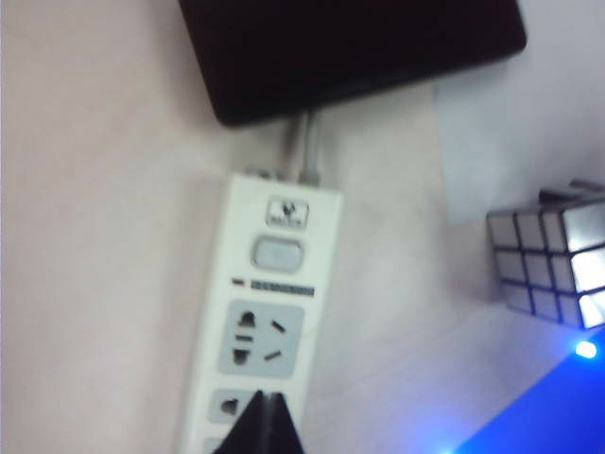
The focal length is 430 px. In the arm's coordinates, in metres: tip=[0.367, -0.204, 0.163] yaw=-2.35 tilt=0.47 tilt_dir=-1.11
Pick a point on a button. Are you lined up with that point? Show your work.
Button: pixel (276, 254)
Spot straight below the gripper: (253, 296)
Gap right in the picture ≈ 0.010 m
Gap up in the picture ≈ 0.018 m
Picture right, in the arm's axes = (cos(yaw), sin(yaw)) = (cos(-2.35), sin(-2.35)) = (-0.703, -0.711)
Picture up, in the arm's axes = (-sin(yaw), cos(yaw)) = (0.711, -0.703)
Move = gap right * picture right + gap up * picture up = 0.010 * (-0.703, -0.711) + 0.018 * (0.711, -0.703) = (0.006, -0.020) m
Target = tip + move = (0.367, -0.204) + (0.006, -0.020) = (0.373, -0.224) m
Length of the move = sqrt(0.006^2 + (-0.020)^2) = 0.021 m
Lined up (within 0.02 m)? 0.021 >= 0.02, so no
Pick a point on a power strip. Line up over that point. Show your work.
Power strip: pixel (278, 232)
Spot straight below the gripper: (253, 296)
Gap right in the picture ≈ 0.011 m
Gap up in the picture ≈ 0.029 m
Picture right, in the arm's axes = (cos(yaw), sin(yaw)) = (cos(-2.35), sin(-2.35)) = (-0.703, -0.711)
Picture up, in the arm's axes = (-sin(yaw), cos(yaw)) = (0.711, -0.703)
Move = gap right * picture right + gap up * picture up = 0.011 * (-0.703, -0.711) + 0.029 * (0.711, -0.703) = (0.013, -0.028) m
Target = tip + move = (0.367, -0.204) + (0.013, -0.028) = (0.380, -0.232) m
Length of the move = sqrt(0.013^2 + (-0.028)^2) = 0.031 m
Lined up already (within 0.02 m)? 0.031 >= 0.02, so no
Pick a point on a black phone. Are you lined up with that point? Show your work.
Black phone: pixel (276, 57)
Spot straight below the gripper: (253, 296)
Gap right in the picture ≈ 0.009 m
Gap up in the picture ≈ 0.109 m
Picture right, in the arm's axes = (cos(yaw), sin(yaw)) = (cos(-2.35), sin(-2.35)) = (-0.703, -0.711)
Picture up, in the arm's axes = (-sin(yaw), cos(yaw)) = (0.711, -0.703)
Move = gap right * picture right + gap up * picture up = 0.009 * (-0.703, -0.711) + 0.109 * (0.711, -0.703) = (0.071, -0.083) m
Target = tip + move = (0.367, -0.204) + (0.071, -0.083) = (0.438, -0.287) m
Length of the move = sqrt(0.071^2 + (-0.083)^2) = 0.109 m
Lined up (within 0.02 m)? 0.109 >= 0.02, so no
